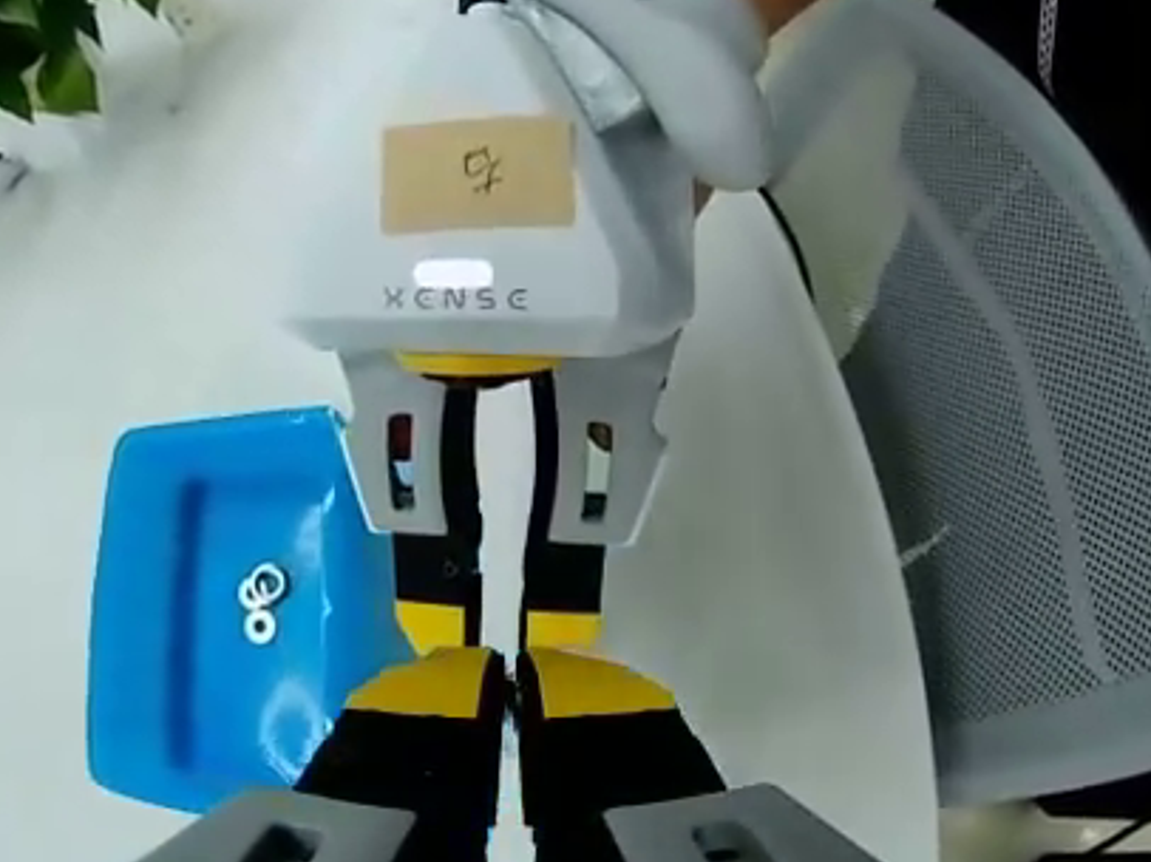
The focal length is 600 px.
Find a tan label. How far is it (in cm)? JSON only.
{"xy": [489, 171], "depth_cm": 7.5}
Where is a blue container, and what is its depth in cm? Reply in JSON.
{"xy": [205, 710], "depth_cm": 22.1}
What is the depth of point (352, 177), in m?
0.077
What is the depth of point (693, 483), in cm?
26.2
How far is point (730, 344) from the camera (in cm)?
29.7
